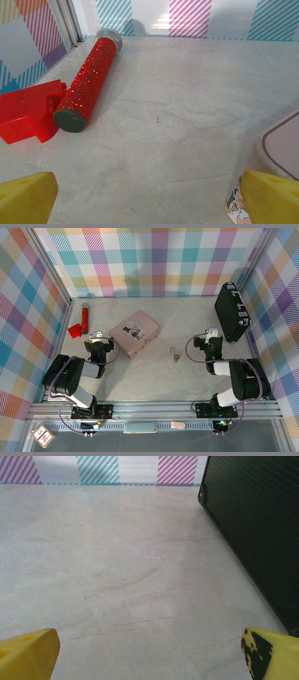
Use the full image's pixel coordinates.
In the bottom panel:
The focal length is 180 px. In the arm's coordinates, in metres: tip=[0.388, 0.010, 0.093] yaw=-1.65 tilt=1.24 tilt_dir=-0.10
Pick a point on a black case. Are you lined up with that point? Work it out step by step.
Black case: pixel (257, 526)
Going straight down, the gripper lands at: (144, 679)
Error right in the picture: about 0.118 m
Error up in the picture: about 0.132 m
Picture right, in the arm's axes = (cos(yaw), sin(yaw)) = (cos(-1.65), sin(-1.65)) = (-0.079, -0.997)
Picture up, in the arm's axes = (-sin(yaw), cos(yaw)) = (0.997, -0.079)
Move = error right * picture right + error up * picture up = 0.118 * (-0.079, -0.997) + 0.132 * (0.997, -0.079) = (0.122, -0.128) m
Goal = tip + move = (0.388, 0.010) + (0.122, -0.128) = (0.510, -0.118) m
Length of the move = sqrt(0.122^2 + (-0.128)^2) = 0.177 m
Lined up (within 0.02 m)? 0.177 >= 0.02, so no
